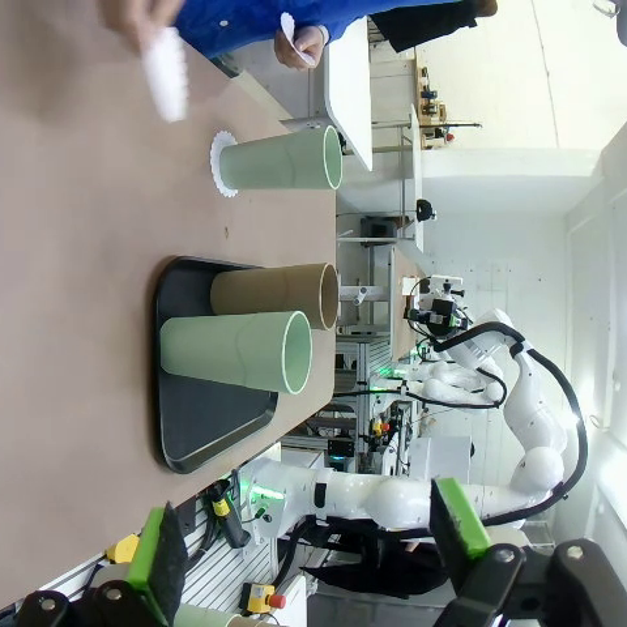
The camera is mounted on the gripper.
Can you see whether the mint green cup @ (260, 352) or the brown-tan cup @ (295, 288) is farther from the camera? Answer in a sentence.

The brown-tan cup is the more distant one.

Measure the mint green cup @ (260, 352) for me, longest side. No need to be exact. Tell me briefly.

16 cm or so.

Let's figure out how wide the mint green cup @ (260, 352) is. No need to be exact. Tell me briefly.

Probably around 7 cm.

